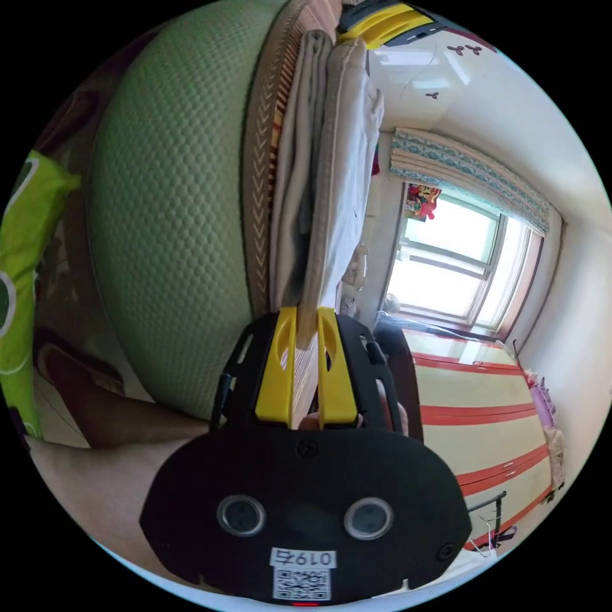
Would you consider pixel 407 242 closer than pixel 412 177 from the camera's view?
No

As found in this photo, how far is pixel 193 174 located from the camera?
0.349 ft

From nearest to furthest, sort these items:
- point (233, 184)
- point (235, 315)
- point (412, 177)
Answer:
point (233, 184)
point (235, 315)
point (412, 177)

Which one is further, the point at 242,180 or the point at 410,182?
the point at 410,182

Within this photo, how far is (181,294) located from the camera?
15.0 cm

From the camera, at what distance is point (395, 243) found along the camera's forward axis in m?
2.651

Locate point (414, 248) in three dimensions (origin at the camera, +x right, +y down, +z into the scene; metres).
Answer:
(1.959, -1.184, 2.878)

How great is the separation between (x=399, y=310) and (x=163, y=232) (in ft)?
12.995

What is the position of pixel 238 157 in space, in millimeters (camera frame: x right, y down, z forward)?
(-70, -153, 129)

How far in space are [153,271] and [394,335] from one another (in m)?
3.252

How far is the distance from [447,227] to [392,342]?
241.6 cm

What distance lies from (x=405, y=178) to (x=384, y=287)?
189.7 cm

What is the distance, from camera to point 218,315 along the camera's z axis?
182mm

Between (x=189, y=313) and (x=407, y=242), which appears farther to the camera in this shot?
(x=407, y=242)

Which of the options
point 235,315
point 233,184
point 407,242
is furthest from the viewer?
point 407,242

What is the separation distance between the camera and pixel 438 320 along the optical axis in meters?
3.165

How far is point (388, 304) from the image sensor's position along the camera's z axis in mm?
3235

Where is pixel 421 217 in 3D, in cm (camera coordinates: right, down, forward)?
(195.9, -165.4, 250.7)

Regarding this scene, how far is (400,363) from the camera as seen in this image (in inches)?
94.58

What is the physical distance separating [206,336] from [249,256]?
10.2 centimetres

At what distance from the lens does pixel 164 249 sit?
12.4 cm

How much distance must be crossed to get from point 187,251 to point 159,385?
0.220 meters

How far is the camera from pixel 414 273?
3.110 metres
